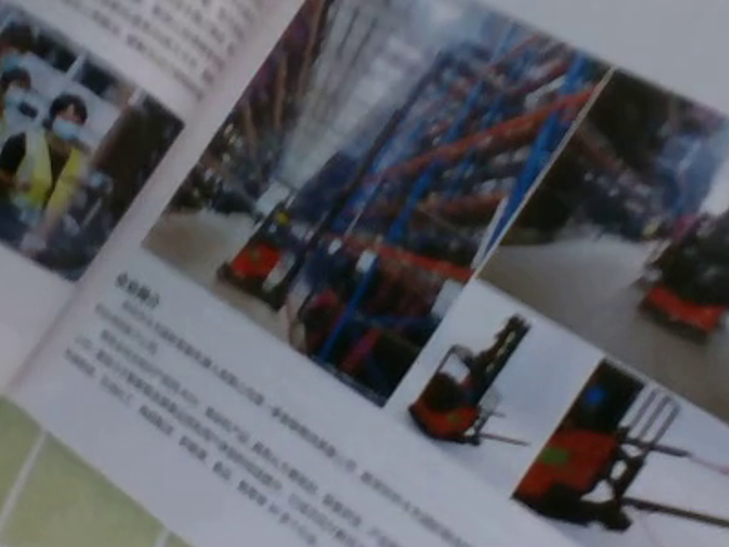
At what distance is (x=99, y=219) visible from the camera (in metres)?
0.325

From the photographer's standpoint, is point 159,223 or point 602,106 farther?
point 159,223

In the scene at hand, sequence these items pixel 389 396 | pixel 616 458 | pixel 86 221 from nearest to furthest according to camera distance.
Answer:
pixel 616 458, pixel 389 396, pixel 86 221

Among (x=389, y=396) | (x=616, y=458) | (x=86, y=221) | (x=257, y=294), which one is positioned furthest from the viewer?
(x=86, y=221)

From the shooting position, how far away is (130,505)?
293 millimetres

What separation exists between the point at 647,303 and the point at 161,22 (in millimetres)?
172

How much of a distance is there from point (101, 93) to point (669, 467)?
19.9 centimetres

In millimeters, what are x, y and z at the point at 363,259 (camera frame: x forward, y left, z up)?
(295, 0, 4)

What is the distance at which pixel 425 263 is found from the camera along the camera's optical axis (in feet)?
0.949

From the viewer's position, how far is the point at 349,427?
0.918 ft

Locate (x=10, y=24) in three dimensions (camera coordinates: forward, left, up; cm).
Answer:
(35.5, 11.2, 7.9)

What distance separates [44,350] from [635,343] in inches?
6.58

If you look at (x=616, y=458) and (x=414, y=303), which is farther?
(x=414, y=303)

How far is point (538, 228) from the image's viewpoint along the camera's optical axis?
11.15 inches

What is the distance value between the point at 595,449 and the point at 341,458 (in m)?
0.064

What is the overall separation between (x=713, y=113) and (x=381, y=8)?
10.0 centimetres

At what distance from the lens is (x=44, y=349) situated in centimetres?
31.8

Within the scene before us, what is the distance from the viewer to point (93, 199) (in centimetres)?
32.7

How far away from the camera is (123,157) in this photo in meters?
0.329

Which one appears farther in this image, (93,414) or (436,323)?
(93,414)

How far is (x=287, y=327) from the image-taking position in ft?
0.969

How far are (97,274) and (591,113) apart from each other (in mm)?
147

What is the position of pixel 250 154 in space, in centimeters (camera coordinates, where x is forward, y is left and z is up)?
(31.8, 3.3, 3.4)
